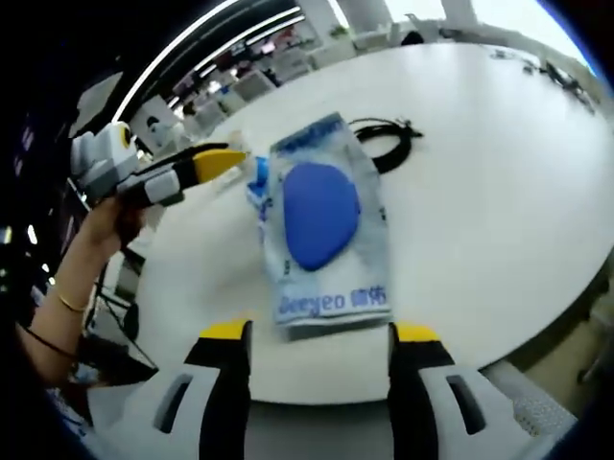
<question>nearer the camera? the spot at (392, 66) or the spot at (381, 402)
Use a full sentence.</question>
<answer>Comparing the spot at (392, 66) with the spot at (381, 402), the nearer to the camera is the spot at (381, 402).</answer>
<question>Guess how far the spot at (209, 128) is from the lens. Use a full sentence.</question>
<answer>The spot at (209, 128) appears at a camera distance of 2359 millimetres.</answer>
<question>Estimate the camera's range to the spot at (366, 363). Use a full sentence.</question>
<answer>Seen from the camera, the spot at (366, 363) lies at a depth of 130 millimetres.</answer>
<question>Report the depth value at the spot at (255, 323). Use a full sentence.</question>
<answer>From the lens, the spot at (255, 323) is about 191 millimetres away.</answer>
